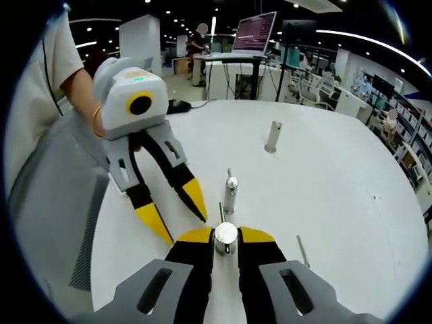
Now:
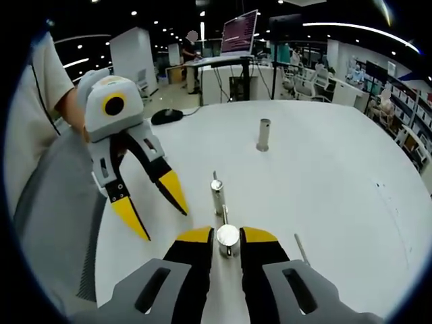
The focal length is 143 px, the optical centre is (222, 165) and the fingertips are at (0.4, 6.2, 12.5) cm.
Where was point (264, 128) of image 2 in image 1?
[275, 130]
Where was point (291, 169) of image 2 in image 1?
[297, 173]
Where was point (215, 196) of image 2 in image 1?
[230, 193]
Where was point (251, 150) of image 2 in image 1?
[259, 150]
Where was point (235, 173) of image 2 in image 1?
[244, 172]
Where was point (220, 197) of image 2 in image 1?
[234, 195]
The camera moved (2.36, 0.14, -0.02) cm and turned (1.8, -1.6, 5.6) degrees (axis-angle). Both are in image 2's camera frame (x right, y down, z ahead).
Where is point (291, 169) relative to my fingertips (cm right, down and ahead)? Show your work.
Same point in image 1: (297, 173)
Lens distortion: too large to triangulate
Depth ≈ 24.5 cm
Right of the camera ≈ 12.7 cm
Down from the camera ≈ 0.9 cm
Offset = (right, down, depth) - fingertips = (12.7, 0.9, 24.5) - (0.4, 6.2, 12.5) = (12.3, -5.3, 12.0) cm
Between the fingers? no
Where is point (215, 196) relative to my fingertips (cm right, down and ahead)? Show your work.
Same point in image 1: (230, 193)
Lens distortion: small
With the camera's turn undone = (230, 193) rotated by (-1.8, 1.6, -5.6) degrees = (237, 197)
Parallax in x = 237 - 215 = 22 px
Pixels from centre = 237 - 222 = 15 px
Depth = (focal length · move right - pixels from centre · move ahead) / parallax = (143 · 2.36 - 15 · (-0.02)) / 22 = (337.48 - (-0.3)) / 22 = 337.78 / 22 = 15.4 cm
Right of the camera = (x - centre x) · depth / focal length = (215 - 222) · 15.4 / 143 = -0.8 cm
Down from the camera = (y - centre y) · depth / focal length = (196 - 165) · 15.4 / 143 = 3.3 cm
Offset = (right, down, depth) - fingertips = (-0.8, 3.3, 15.4) - (0.4, 6.2, 12.5) = (-1.2, -2.9, 2.9) cm
Between the fingers? no
